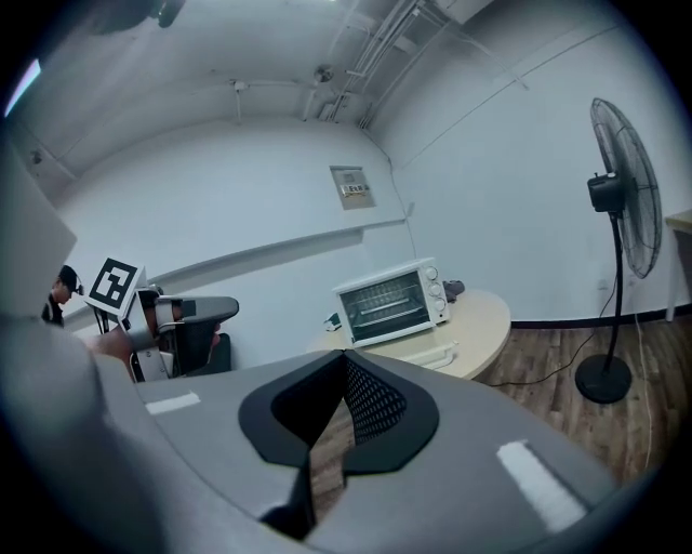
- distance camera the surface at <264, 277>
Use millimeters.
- The depth is 1306 millimeters.
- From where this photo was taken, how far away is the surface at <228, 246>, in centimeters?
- About 109.4 centimeters from the camera.
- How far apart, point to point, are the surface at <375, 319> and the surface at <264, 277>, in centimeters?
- Estimated: 105.6 centimeters.
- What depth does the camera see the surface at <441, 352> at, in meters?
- I'd estimate 0.367 meters.
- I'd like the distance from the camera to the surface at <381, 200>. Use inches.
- That's 69.6 inches.
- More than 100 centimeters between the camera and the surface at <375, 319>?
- No
